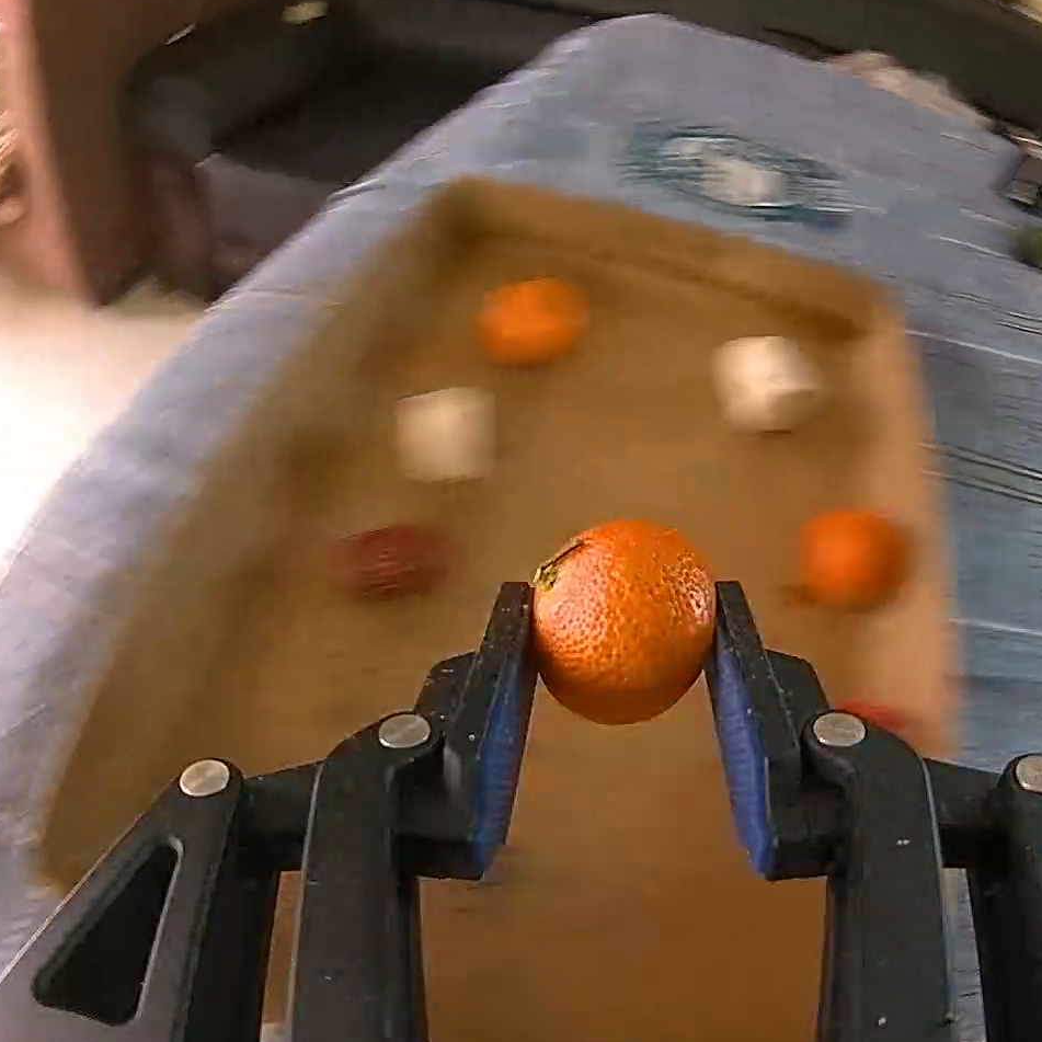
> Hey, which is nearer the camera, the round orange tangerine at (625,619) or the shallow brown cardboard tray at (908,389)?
Looks like the round orange tangerine.
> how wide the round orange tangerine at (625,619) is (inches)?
My estimate is 1.2 in.
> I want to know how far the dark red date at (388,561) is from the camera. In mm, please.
Its depth is about 176 mm.
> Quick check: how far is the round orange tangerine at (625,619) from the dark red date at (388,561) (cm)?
The distance is about 10.1 cm.
